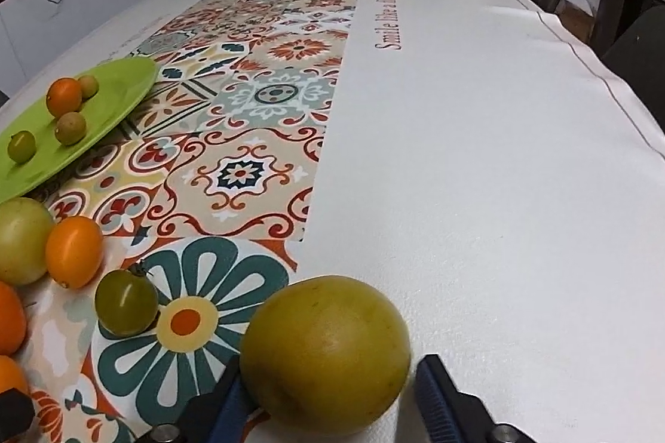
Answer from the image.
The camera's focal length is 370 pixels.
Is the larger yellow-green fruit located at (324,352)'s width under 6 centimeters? Yes.
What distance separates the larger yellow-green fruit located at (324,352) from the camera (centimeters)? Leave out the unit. 9.0
